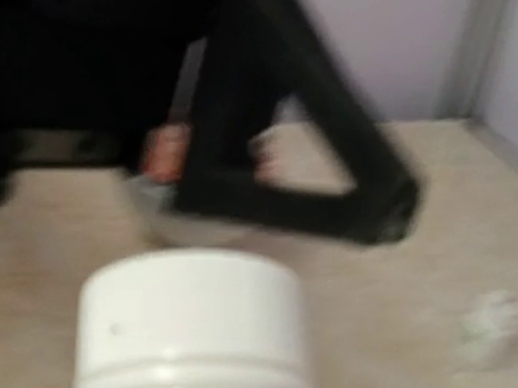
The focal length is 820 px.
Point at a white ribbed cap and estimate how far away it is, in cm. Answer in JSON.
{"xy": [196, 303], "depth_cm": 8.7}
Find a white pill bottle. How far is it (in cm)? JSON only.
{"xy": [193, 383], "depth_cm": 8.1}
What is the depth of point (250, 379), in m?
0.083
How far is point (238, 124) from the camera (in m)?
0.207
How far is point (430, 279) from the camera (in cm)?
60.9
